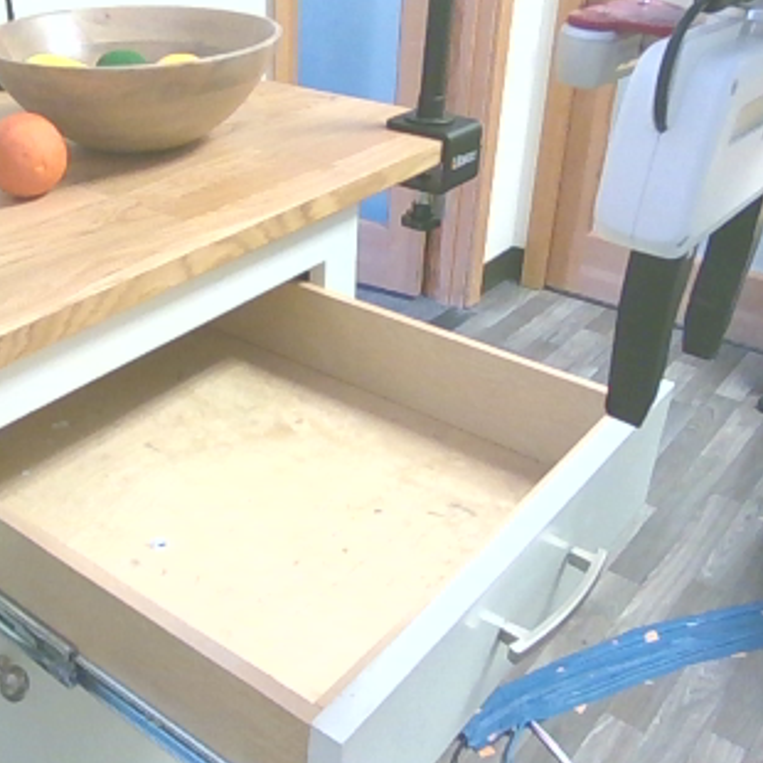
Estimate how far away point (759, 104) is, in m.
0.380
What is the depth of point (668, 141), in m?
0.344
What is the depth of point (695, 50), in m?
0.336
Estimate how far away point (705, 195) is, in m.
0.357
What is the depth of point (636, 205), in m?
0.357
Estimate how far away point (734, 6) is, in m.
0.351
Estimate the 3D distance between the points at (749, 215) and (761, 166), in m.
0.066
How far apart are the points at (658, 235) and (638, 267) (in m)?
0.050
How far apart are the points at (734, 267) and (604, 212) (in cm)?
15.3
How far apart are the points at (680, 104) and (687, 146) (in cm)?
1.5
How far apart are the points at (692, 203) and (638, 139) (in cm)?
3.0
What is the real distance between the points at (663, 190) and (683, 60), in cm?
4.5
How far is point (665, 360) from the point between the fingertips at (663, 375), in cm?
5.6
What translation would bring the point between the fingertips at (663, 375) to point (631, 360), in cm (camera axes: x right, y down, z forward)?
-3.5, -0.8, -4.6
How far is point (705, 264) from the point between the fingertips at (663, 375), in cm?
6.2
